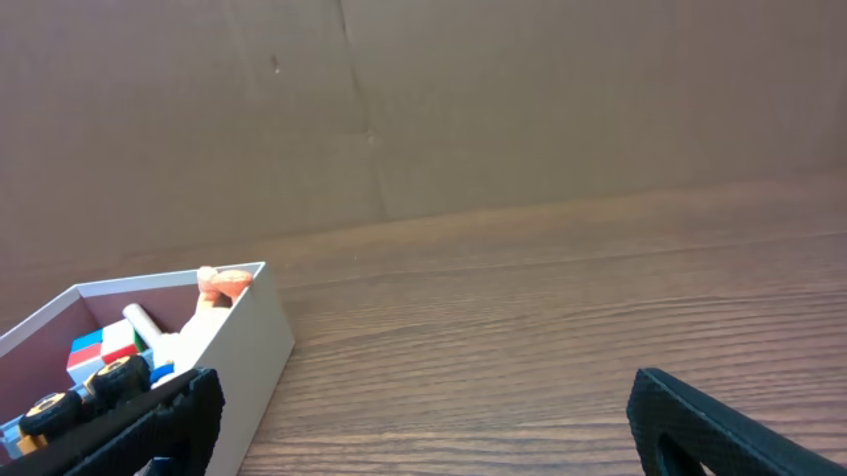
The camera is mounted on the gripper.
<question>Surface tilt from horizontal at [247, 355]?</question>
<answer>89 degrees</answer>
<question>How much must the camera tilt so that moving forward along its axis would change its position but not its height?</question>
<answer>26 degrees</answer>
